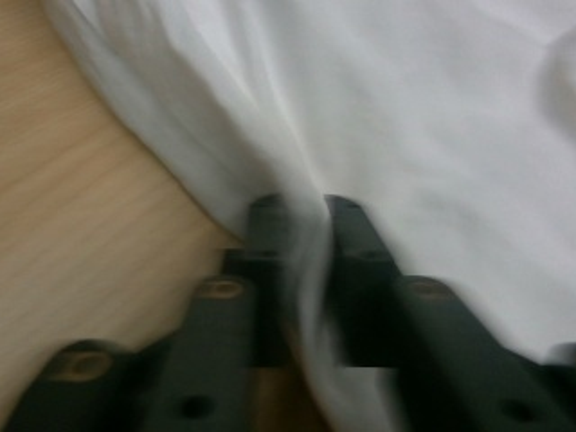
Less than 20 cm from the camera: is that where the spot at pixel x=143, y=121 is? yes
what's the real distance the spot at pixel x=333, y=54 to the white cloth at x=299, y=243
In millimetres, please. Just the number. 93
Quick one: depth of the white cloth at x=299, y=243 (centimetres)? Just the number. 9.8
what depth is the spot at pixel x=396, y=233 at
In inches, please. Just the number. 5.0
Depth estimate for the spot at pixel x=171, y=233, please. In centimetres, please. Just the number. 11.0
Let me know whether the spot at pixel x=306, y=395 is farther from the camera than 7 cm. yes
